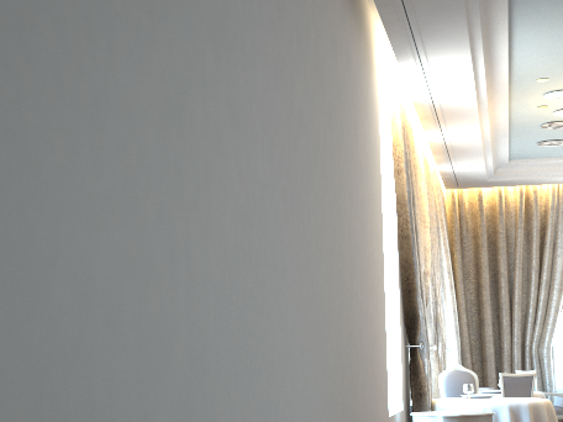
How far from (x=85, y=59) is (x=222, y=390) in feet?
5.75

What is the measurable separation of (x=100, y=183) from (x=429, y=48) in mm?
7143

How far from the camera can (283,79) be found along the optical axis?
5.90m

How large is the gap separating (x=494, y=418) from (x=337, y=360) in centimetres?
487

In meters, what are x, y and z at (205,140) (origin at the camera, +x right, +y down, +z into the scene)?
(-0.30, -0.28, 4.27)

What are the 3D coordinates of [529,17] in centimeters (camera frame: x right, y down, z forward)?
(221, -173, 991)

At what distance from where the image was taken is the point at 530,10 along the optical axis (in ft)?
31.8

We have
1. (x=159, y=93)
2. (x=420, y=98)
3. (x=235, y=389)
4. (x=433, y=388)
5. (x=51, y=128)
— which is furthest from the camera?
(x=433, y=388)

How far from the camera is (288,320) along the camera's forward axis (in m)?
5.73

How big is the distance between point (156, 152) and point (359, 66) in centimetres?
580

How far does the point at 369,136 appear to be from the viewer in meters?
9.73

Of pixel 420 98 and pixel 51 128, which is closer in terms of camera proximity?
pixel 51 128

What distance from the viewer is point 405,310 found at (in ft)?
39.5

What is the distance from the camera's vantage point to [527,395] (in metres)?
13.7

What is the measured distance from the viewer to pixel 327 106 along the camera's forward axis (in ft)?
24.3

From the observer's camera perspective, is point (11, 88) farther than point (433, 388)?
No

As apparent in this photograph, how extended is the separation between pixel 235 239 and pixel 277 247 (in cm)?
88

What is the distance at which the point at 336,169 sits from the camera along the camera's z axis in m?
7.66

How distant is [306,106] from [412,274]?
562cm

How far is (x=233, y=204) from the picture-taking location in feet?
15.4

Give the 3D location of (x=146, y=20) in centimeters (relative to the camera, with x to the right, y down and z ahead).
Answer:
(-45, -63, 361)

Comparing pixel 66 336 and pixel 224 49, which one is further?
pixel 224 49

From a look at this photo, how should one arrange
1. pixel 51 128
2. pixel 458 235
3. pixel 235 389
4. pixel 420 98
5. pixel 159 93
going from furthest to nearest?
1. pixel 458 235
2. pixel 420 98
3. pixel 235 389
4. pixel 159 93
5. pixel 51 128
